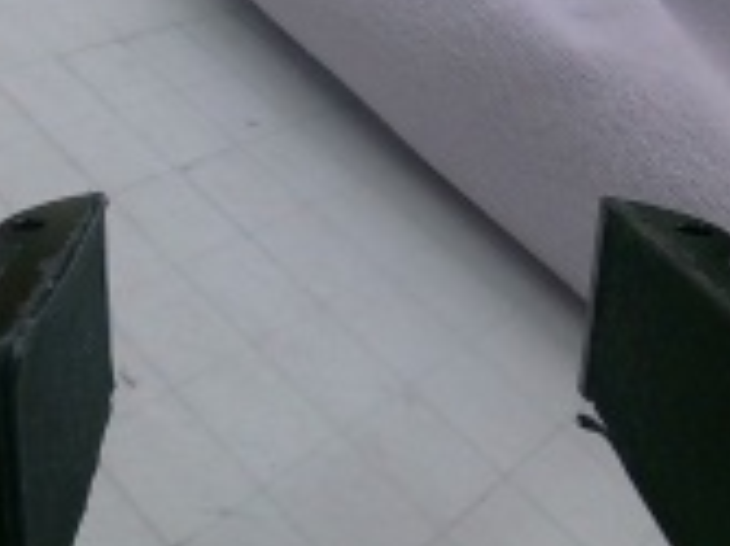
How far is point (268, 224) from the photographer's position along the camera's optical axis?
20.7 cm

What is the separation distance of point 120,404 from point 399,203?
91 mm

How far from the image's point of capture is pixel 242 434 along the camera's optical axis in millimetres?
166

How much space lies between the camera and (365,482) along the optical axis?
0.167 meters

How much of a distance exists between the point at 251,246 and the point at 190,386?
0.133 feet

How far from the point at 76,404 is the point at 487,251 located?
149 millimetres

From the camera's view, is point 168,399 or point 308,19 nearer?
point 168,399

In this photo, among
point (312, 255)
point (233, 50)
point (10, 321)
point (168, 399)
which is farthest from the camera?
point (233, 50)

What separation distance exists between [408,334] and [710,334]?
0.114 metres

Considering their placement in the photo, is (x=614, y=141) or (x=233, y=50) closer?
(x=614, y=141)

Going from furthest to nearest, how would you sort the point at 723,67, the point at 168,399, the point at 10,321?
the point at 723,67 > the point at 168,399 > the point at 10,321

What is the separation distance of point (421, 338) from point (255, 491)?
53mm

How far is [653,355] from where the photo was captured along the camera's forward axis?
95 mm

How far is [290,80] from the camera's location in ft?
0.819

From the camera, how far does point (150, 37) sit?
244 millimetres

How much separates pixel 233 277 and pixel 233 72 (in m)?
0.076

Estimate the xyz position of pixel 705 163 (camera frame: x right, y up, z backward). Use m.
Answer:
(0.070, 0.023, -0.204)

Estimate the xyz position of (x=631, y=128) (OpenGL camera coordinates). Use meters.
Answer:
(0.056, 0.031, -0.207)

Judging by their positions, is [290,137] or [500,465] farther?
[290,137]

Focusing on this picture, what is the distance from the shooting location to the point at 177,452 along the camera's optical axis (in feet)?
0.522

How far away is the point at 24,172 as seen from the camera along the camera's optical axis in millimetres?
194

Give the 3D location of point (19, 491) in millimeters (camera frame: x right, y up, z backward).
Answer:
(-26, -16, -70)

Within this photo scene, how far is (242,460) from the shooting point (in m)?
0.162
